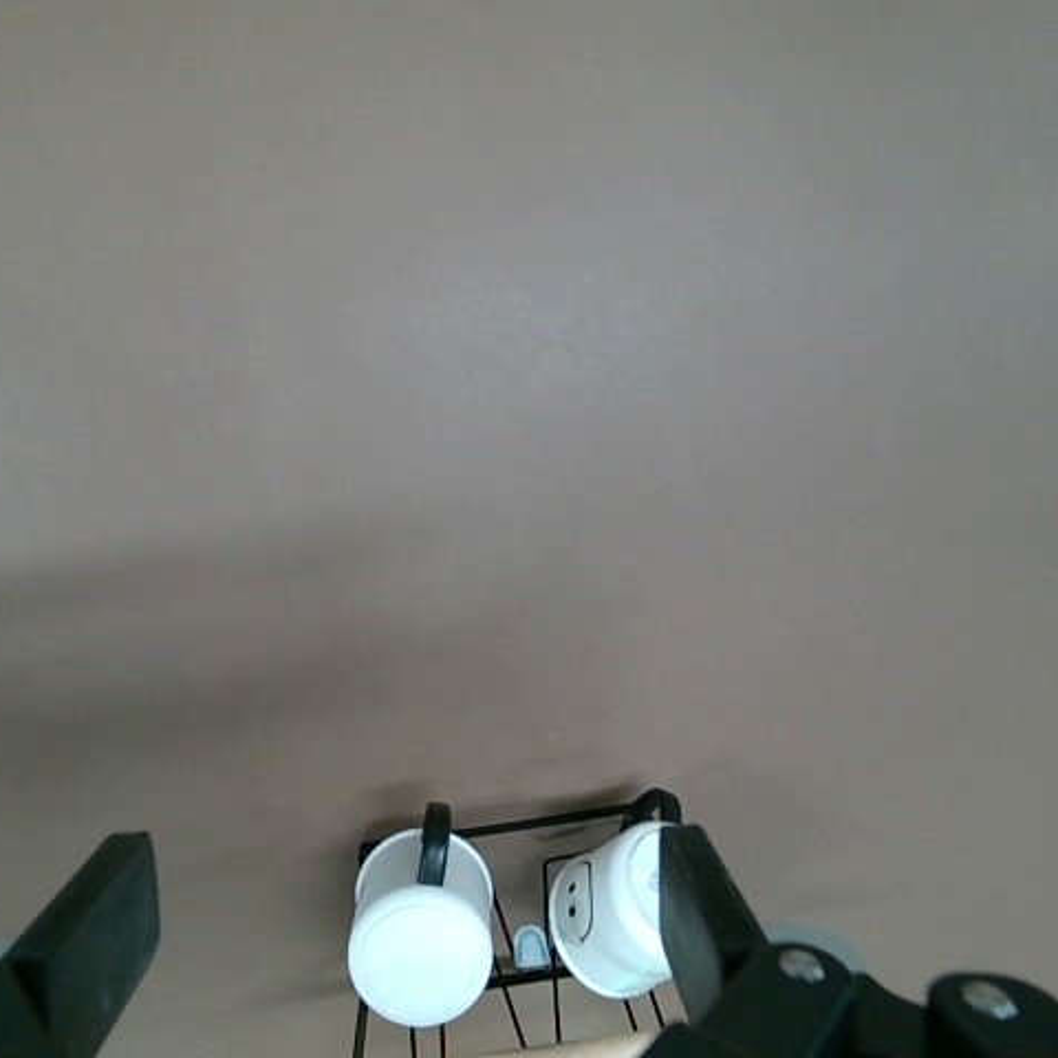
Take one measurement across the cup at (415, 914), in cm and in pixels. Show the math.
Physical size: about 8.1 cm
Opposite edges: (355, 914), (488, 914)
Apparent size = 488 - 355 = 133 px
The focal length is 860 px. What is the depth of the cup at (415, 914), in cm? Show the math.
Depth = focal length * physical size / apparent size = 860 * 8.1 / 133 = 52.4 cm
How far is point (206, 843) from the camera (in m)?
0.643
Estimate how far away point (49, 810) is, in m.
0.634
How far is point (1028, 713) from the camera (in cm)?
65.3
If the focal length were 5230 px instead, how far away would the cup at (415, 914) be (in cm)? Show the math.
Depth = focal length * physical size / apparent size = 5230 * 8.1 / 133 = 318.5 cm
